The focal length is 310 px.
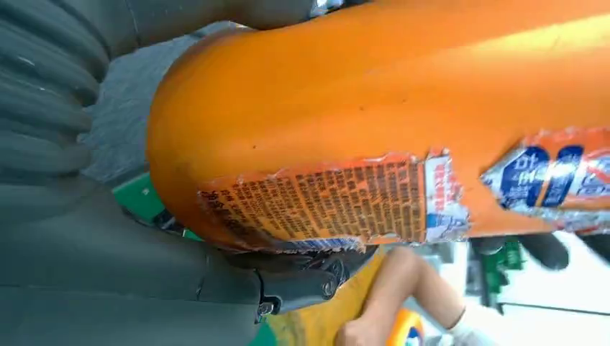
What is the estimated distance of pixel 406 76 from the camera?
7.5 cm

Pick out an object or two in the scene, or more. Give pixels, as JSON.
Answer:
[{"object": "bottle", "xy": [374, 108]}]
